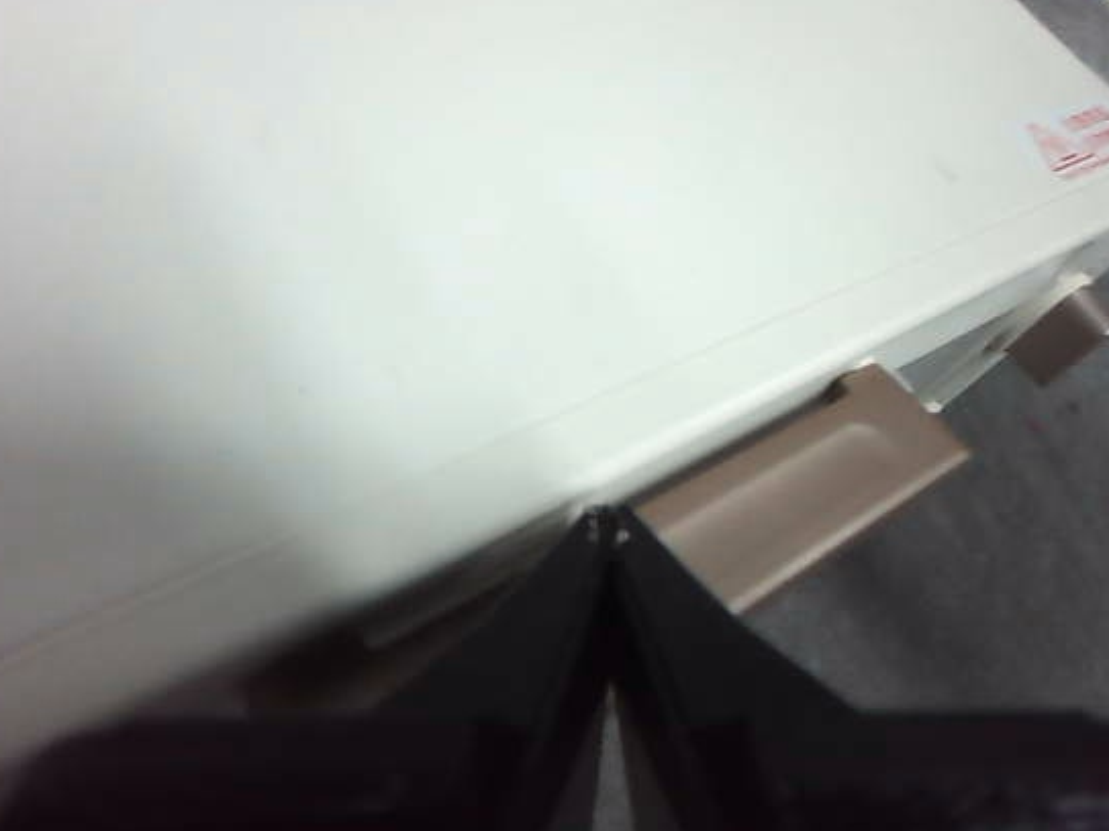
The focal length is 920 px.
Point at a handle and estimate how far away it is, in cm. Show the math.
Location: (807, 482)
Edges: (769, 432), (841, 544)
Apparent size = sqrt((841 - 769)^2 + (544 - 432)^2) = 133 px
True size ≈ 2.4 cm
Depth = focal length * true size / apparent size = 920 * 2.4 / 133 = 16.6 cm
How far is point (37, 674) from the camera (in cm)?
11.0
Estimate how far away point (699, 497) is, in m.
0.160
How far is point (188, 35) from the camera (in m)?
0.172
